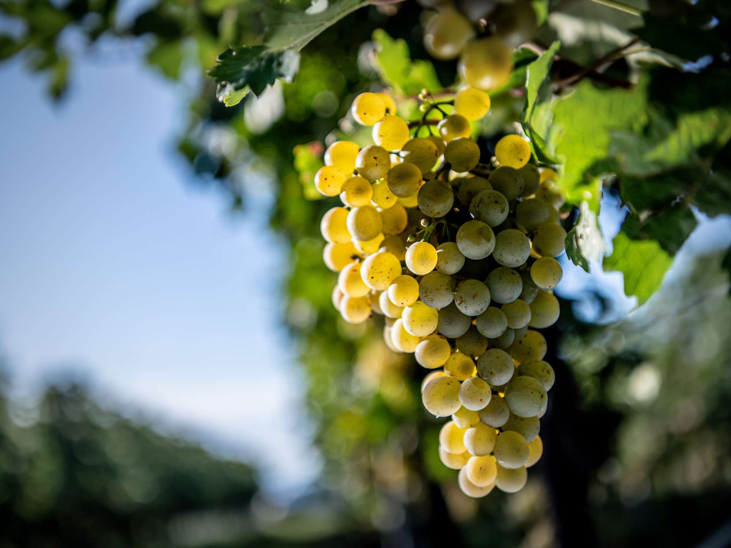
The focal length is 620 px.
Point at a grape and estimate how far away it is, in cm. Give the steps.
Pixel: (485, 63)
Opposite edges: (459, 71), (511, 56)
Apparent span = sqrt((511 - 459)^2 + (71 - 56)^2) = 54 px
Physical span: about 1.6 cm
Depth = focal length * physical span / apparent span = 620 * 1.6 / 54 = 18.4 cm
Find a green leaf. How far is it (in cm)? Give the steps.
Pixel: (638, 264)
Opposite edges: (615, 236), (657, 288)
Apparent span = sqrt((657 - 615)^2 + (288 - 236)^2) = 67 px
Physical span: about 2.7 cm
Depth = focal length * physical span / apparent span = 620 * 2.7 / 67 = 25.0 cm
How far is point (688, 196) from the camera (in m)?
0.255
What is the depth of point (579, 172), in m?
0.241
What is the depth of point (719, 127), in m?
0.254
